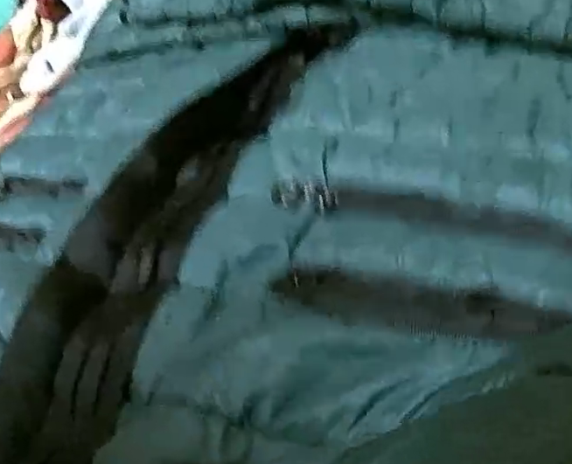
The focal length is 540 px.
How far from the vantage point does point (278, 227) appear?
0.22 metres

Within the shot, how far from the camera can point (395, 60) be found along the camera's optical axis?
28.3 centimetres

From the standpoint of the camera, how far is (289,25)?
343 millimetres

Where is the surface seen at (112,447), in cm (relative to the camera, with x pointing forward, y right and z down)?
(18.3, -6.7, 7.7)

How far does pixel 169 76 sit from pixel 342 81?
144 millimetres

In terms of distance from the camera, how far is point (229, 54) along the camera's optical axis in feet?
1.18

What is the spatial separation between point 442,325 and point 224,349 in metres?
0.08

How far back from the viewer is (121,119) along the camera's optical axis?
0.35 meters

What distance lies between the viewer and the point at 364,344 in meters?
0.17

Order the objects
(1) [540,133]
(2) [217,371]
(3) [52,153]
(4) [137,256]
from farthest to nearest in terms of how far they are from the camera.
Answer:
1. (3) [52,153]
2. (4) [137,256]
3. (1) [540,133]
4. (2) [217,371]

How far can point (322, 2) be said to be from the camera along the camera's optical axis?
1.042 ft

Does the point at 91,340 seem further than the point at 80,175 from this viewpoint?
No

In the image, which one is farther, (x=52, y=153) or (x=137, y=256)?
(x=52, y=153)

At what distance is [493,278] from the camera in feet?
0.56

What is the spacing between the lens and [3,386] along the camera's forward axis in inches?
8.44

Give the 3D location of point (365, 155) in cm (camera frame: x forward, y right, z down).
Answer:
(23.1, 3.3, -3.4)

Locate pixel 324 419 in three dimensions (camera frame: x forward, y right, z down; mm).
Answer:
(159, 12, 58)

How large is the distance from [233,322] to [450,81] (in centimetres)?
15.6

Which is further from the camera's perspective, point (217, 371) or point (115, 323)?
point (115, 323)

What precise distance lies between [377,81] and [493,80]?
59mm

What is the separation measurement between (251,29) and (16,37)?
18.50 inches

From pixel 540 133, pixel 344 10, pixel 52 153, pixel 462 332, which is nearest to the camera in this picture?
pixel 462 332

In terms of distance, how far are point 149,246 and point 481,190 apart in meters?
0.14
